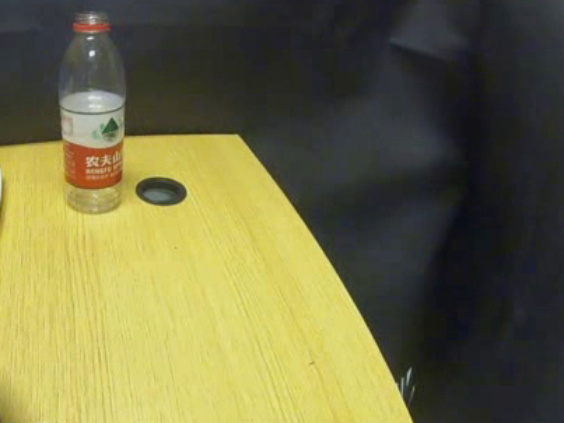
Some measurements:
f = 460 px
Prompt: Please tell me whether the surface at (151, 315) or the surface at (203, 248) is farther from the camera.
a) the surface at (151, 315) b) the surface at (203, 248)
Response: b

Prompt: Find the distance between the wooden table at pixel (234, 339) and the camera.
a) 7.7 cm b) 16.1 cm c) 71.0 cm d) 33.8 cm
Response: d

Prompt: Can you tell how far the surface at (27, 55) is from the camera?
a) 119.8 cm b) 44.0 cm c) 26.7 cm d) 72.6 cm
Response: b

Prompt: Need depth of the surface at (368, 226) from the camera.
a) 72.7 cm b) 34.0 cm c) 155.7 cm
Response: a

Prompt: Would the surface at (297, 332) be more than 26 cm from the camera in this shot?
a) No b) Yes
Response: b

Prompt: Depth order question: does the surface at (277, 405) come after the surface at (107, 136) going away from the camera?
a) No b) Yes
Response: a

